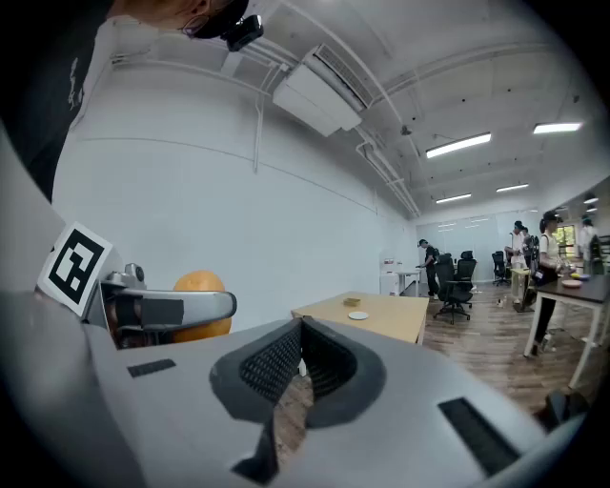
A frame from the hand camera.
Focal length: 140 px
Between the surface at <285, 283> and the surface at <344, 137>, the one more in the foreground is the surface at <285, 283>.
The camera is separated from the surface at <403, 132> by 133 centimeters.
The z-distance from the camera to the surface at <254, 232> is 106 centimeters.
